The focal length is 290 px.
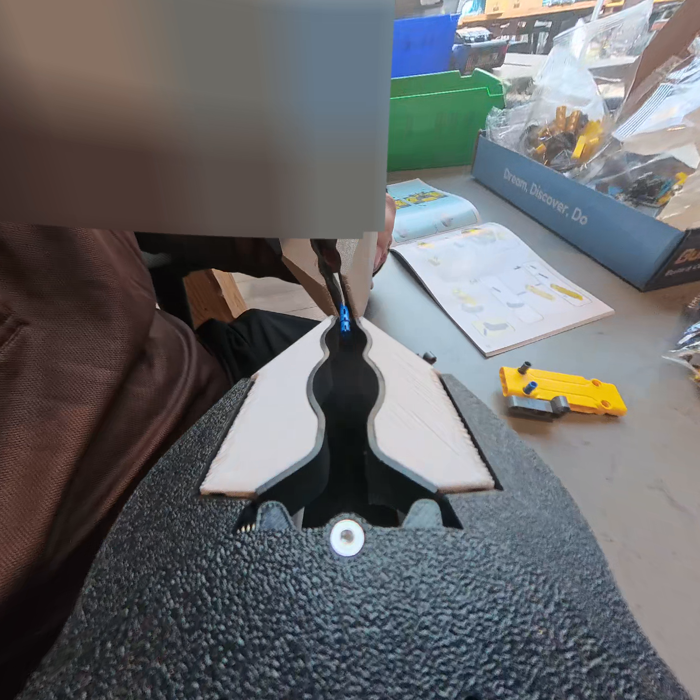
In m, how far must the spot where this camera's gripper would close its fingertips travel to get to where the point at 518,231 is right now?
0.31

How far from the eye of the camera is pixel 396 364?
4.03 inches

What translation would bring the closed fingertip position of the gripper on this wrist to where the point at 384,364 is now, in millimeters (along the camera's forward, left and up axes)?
(-51, -12, -19)

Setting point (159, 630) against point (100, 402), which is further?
point (100, 402)

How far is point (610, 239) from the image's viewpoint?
278 millimetres

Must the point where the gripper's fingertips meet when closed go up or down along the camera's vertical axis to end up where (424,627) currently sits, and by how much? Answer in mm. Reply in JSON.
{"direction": "down", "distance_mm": 54}

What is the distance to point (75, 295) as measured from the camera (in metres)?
0.18

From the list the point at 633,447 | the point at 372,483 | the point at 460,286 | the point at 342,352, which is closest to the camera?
the point at 372,483

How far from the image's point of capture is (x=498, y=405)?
202 mm

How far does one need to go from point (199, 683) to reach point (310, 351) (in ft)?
0.27

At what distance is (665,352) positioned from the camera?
0.22 metres

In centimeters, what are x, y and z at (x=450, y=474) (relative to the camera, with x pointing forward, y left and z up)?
(6.7, -2.3, -2.8)

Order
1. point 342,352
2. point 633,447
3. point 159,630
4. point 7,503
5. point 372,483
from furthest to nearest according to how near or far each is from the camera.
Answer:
point 342,352
point 633,447
point 7,503
point 372,483
point 159,630

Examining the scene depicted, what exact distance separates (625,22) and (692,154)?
0.625ft

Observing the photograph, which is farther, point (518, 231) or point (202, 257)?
point (202, 257)

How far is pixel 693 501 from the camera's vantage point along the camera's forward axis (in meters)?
0.15

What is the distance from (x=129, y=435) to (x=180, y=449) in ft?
0.56

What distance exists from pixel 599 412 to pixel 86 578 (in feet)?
1.08

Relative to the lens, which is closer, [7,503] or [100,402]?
[7,503]

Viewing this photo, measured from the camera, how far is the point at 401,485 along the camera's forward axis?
68mm

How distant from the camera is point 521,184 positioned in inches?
14.64

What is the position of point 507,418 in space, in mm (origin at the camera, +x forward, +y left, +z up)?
(195, -105, -45)

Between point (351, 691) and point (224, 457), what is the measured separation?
1.90 inches

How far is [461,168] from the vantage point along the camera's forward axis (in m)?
0.51

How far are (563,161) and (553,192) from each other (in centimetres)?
6.1

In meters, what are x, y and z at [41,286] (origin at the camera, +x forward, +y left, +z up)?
(0.173, 0.181, 0.037)

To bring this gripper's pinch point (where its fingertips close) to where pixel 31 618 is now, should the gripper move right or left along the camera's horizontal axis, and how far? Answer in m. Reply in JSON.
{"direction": "left", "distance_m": 0.168}
